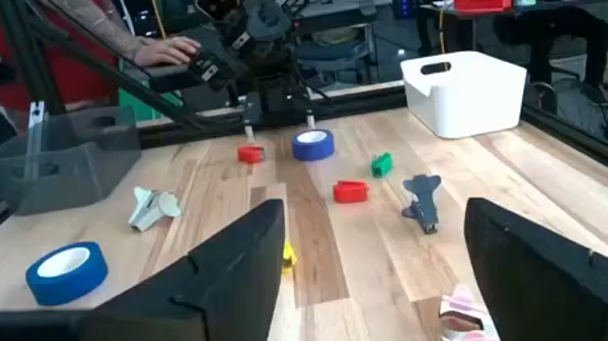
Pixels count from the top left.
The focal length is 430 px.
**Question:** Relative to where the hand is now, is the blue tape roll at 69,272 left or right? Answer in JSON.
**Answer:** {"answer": "left"}

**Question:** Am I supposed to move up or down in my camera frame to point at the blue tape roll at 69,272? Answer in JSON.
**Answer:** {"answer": "down"}

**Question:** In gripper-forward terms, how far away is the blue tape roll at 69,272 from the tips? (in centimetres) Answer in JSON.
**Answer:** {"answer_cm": 21.3}

